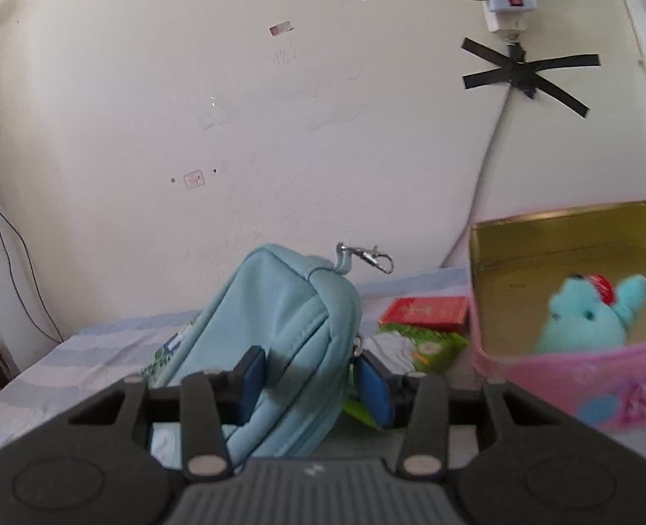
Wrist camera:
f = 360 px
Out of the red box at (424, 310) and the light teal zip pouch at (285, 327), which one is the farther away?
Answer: the red box
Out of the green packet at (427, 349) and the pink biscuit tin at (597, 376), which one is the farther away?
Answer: the green packet
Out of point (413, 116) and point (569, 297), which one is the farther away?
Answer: point (413, 116)
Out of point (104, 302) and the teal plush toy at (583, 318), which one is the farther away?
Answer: point (104, 302)
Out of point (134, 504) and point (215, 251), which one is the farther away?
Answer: point (215, 251)
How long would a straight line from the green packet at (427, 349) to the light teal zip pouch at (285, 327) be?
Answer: 185 millimetres
